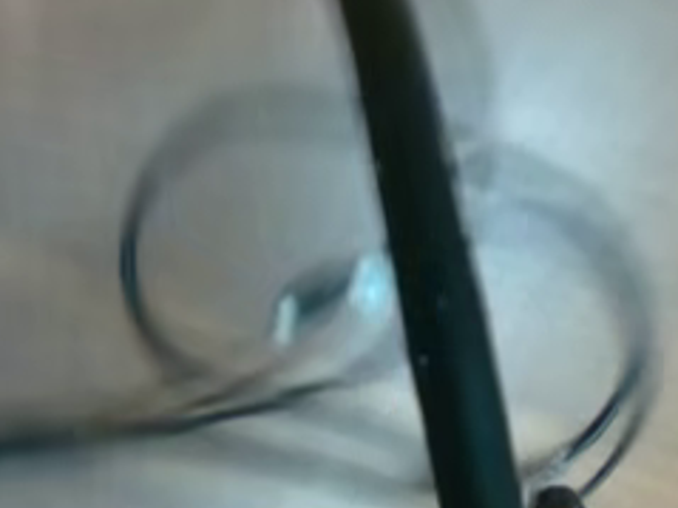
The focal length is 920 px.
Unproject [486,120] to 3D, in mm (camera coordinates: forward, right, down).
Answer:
(380, 62, -56)

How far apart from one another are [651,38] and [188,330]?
228 millimetres

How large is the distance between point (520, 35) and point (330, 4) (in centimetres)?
7.9

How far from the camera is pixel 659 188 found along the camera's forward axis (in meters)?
0.388

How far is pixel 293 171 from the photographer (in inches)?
14.83

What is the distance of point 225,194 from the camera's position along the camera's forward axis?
37.6cm

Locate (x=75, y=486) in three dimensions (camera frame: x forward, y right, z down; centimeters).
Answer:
(38.0, -9.6, 8.7)

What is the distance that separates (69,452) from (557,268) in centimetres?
20.4

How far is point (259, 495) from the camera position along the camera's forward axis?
386 millimetres

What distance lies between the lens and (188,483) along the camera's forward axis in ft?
1.258

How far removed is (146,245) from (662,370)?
0.223m

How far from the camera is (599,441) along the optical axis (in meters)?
0.395

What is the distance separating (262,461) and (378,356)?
0.061 meters

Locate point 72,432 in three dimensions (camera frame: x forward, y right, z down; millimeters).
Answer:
(379, -97, 67)

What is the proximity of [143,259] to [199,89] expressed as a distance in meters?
0.069

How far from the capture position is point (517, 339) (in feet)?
1.276

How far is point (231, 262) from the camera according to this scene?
37.8cm

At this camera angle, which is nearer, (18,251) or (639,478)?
(18,251)

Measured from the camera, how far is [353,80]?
0.375m

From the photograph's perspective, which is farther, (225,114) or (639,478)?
(639,478)
